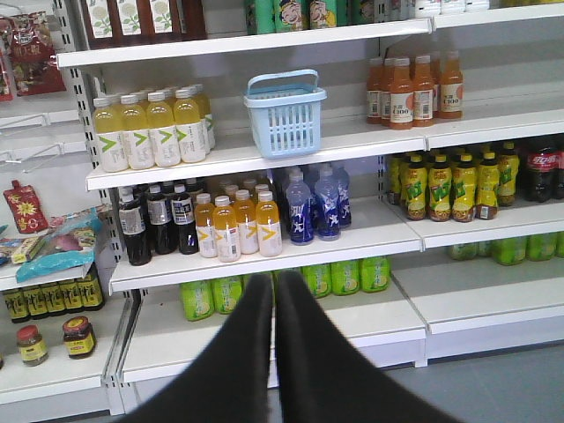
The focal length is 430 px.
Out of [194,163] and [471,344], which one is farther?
[471,344]

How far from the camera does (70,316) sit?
149.9 cm

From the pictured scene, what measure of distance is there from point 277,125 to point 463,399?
3.027 feet

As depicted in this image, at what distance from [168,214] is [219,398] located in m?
1.267

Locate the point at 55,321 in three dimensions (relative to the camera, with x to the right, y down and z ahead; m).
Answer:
(-0.720, 0.433, 1.477)

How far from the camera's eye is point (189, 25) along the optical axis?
1.255 m

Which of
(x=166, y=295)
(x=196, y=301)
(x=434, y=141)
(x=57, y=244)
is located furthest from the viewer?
(x=166, y=295)

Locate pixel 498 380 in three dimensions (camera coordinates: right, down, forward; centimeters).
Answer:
(66.9, 55.1, 128.5)

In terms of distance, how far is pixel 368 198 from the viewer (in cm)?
159.2

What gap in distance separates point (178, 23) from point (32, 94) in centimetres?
53.8

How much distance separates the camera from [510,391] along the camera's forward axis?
1.255 meters

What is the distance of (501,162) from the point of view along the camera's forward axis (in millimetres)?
1242

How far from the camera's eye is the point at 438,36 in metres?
1.313

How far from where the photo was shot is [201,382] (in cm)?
6.9

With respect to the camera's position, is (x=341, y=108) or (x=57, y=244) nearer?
(x=57, y=244)

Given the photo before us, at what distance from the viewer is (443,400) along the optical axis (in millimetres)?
1228

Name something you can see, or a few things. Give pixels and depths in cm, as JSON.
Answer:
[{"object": "pale yellow bottles", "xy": [151, 128], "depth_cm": 109.0}, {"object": "light blue basket", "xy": [286, 117], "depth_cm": 106.4}, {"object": "orange bottles", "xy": [418, 88], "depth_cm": 113.5}, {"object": "shelf", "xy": [352, 140], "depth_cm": 119.2}]

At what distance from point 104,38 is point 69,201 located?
63.4cm
